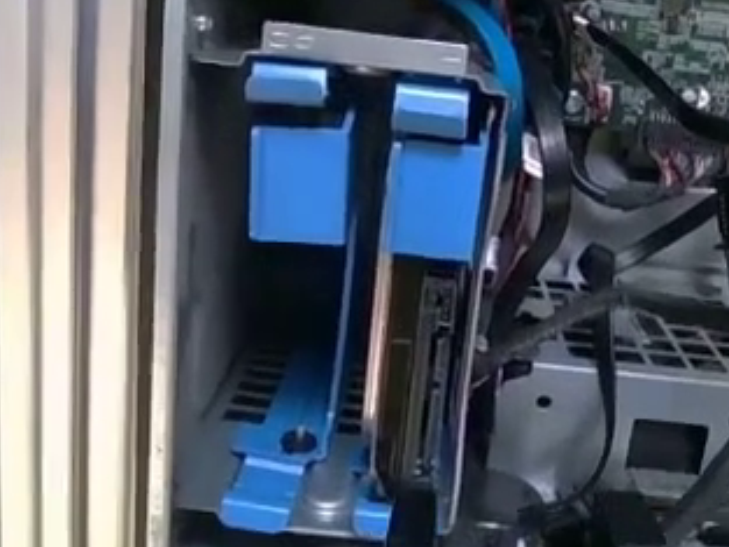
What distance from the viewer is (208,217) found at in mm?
235

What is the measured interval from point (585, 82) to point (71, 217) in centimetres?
20.9

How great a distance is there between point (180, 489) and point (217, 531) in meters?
0.015

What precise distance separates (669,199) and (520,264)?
0.326ft

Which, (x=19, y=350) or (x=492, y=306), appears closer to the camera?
(x=492, y=306)

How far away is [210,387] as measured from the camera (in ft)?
0.905

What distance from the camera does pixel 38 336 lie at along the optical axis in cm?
39.5

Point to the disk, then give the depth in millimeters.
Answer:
[425,373], 224 millimeters

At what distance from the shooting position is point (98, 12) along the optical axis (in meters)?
0.353

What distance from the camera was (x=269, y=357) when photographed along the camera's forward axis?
1.052ft

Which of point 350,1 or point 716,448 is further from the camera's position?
point 716,448

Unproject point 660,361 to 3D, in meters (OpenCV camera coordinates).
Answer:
(0.094, 0.028, 0.285)

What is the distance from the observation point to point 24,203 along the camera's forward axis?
378 millimetres

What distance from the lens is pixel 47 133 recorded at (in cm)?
36.9

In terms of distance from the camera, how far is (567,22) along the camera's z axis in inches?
9.83

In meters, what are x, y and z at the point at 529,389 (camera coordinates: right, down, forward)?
(0.051, 0.035, 0.278)

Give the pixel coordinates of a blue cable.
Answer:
[480,17]

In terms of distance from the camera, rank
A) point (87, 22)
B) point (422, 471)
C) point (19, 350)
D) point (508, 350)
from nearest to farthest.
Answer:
point (422, 471)
point (508, 350)
point (87, 22)
point (19, 350)

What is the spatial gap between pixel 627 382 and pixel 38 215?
9.47 inches
